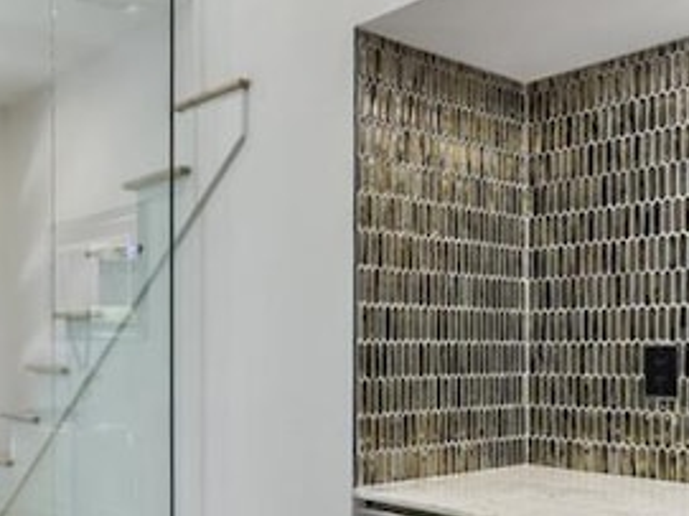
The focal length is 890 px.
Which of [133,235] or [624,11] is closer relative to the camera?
[624,11]

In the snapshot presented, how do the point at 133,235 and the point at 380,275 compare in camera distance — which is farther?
the point at 133,235

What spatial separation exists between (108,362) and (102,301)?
0.22 m

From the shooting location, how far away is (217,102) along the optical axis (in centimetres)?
267

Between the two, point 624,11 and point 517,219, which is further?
point 517,219

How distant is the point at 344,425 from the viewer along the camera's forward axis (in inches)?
85.4

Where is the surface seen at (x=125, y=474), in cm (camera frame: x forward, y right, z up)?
(293, -74, -73)

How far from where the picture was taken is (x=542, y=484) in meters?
2.25

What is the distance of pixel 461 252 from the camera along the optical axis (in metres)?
2.45

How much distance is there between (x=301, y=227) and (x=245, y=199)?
0.28 meters

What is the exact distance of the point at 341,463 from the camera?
7.12 ft

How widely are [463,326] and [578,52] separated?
79 centimetres

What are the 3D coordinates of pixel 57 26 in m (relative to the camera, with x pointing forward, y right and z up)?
(3.44, -1.11, 0.88)

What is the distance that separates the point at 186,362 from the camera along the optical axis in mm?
2741

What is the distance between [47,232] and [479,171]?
1.81 meters

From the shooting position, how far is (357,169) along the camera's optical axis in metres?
2.20

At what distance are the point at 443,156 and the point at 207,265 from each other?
30.8 inches

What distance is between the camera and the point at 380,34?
226 centimetres

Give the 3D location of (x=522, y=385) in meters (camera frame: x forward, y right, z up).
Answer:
(2.60, 0.51, -0.37)

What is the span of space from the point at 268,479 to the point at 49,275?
59.4 inches

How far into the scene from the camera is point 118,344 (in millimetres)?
2986
